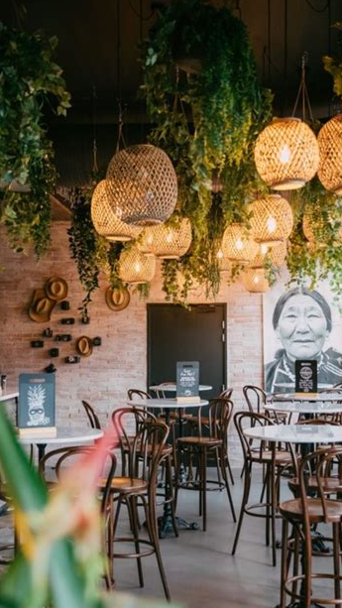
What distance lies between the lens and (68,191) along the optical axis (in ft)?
25.4

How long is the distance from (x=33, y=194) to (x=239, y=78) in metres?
2.01

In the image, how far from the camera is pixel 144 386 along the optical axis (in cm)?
911

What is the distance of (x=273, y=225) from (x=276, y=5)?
1.55 m

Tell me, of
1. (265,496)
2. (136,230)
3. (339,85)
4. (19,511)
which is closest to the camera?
(19,511)

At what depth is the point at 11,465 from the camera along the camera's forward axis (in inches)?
12.4

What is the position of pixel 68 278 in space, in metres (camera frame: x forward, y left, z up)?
(9.33, 1.43, 0.36)

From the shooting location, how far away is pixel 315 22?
5.18 m

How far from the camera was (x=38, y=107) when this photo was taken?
3616 mm

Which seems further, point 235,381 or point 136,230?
point 235,381

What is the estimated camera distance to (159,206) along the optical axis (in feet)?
12.5

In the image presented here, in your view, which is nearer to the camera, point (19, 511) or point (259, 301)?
point (19, 511)

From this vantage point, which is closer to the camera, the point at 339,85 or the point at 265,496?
the point at 339,85

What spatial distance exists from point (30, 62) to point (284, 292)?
605cm

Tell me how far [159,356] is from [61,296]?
160 centimetres

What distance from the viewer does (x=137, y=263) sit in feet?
21.6

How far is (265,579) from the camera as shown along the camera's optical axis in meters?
4.25

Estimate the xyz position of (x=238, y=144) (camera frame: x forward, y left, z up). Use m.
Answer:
(3.71, -0.37, 0.87)

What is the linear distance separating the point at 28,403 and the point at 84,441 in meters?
0.57

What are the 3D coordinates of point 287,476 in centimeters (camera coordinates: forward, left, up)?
(508, -91, -134)

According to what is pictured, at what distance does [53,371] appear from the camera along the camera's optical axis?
30.5ft

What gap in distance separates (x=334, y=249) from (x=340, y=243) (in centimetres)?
14

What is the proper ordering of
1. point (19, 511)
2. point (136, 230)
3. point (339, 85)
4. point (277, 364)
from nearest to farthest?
point (19, 511) → point (339, 85) → point (136, 230) → point (277, 364)
